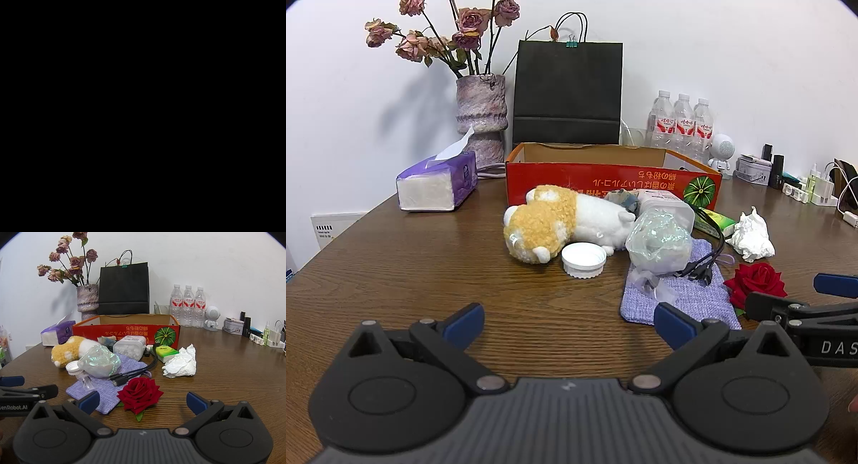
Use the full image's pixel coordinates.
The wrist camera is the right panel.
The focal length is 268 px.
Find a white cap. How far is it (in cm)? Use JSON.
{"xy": [583, 259], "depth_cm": 24.2}
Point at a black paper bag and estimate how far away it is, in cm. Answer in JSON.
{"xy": [569, 90], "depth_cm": 56.5}
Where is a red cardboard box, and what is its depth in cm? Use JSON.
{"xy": [608, 179], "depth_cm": 36.8}
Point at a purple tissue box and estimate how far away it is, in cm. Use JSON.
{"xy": [440, 186], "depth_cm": 35.8}
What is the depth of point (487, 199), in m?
0.434
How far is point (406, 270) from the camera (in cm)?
24.1
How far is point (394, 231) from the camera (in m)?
0.320
